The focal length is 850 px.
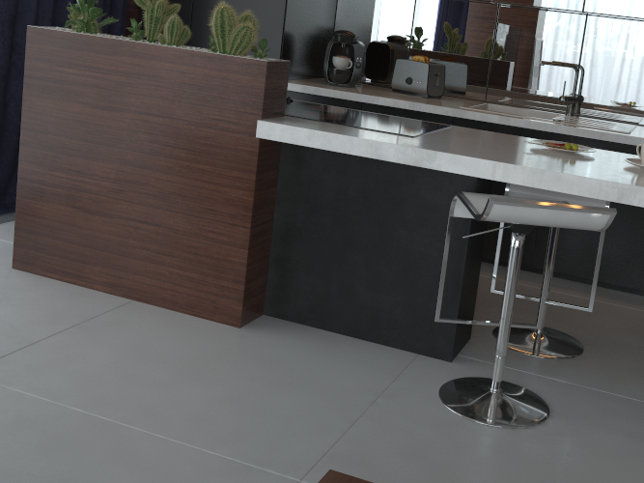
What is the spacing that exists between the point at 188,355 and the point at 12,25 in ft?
6.98

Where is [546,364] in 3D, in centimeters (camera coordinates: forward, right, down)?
(310, 81, 44)

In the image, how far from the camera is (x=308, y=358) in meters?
2.94

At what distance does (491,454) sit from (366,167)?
108 cm

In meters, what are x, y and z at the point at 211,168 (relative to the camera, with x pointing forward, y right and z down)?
(3.07, -0.39, -0.26)

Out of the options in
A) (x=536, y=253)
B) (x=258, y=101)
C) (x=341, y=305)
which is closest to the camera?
(x=258, y=101)

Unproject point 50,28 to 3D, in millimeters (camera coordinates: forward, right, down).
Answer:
(3262, -1031, -811)

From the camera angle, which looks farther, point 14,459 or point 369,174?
point 369,174

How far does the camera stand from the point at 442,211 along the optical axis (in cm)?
293

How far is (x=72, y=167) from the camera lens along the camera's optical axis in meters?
3.32

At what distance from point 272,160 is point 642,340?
65.9 inches

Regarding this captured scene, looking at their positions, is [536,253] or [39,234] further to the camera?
[536,253]

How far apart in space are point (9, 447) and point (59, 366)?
487 millimetres

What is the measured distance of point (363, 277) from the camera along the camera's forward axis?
311 cm

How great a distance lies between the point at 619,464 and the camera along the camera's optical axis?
8.00 ft

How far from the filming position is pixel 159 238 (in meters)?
3.22

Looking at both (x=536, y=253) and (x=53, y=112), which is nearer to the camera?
(x=53, y=112)

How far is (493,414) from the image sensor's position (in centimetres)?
264

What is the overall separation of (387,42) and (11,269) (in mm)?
2521

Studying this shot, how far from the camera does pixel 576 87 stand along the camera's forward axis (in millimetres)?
4577

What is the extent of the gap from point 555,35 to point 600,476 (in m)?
2.88

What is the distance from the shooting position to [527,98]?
4702 mm

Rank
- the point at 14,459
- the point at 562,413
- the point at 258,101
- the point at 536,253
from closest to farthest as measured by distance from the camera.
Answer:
the point at 14,459 → the point at 562,413 → the point at 258,101 → the point at 536,253
